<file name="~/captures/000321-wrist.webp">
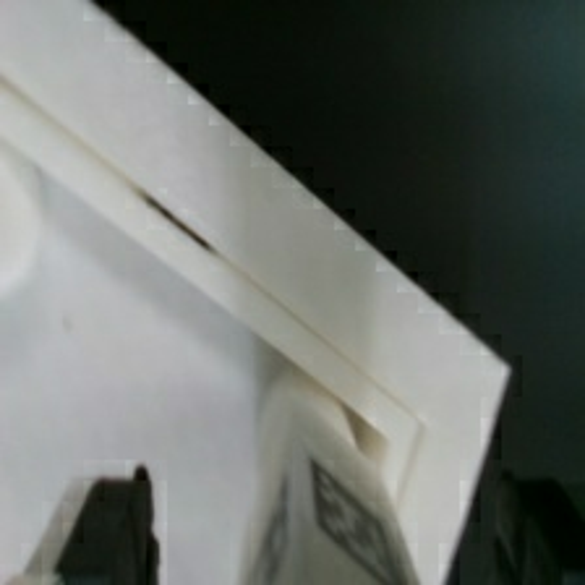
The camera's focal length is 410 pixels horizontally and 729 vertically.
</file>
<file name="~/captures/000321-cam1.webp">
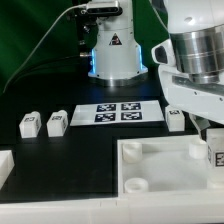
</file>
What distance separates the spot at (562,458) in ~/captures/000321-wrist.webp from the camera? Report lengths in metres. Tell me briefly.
Roughly 0.16 m.
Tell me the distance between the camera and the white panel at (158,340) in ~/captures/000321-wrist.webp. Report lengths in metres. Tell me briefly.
About 0.14 m.
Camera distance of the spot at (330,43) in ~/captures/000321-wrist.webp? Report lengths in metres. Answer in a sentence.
It's about 0.14 m away.
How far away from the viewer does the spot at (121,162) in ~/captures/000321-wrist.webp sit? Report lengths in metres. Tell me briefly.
0.11 m or so.
